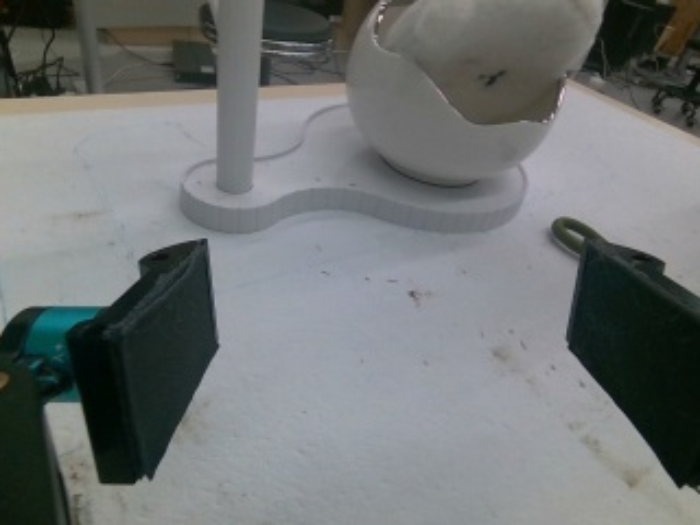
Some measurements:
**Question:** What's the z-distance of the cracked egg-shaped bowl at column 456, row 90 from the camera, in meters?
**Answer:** 0.27 meters

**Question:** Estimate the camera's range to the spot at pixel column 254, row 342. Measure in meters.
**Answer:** 0.20 meters

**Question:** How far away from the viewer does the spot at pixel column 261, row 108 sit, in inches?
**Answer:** 15 inches

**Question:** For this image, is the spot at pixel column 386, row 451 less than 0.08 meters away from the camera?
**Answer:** No

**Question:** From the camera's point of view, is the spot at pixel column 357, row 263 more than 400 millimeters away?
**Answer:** No

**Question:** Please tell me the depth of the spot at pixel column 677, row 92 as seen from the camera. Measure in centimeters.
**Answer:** 333 centimeters

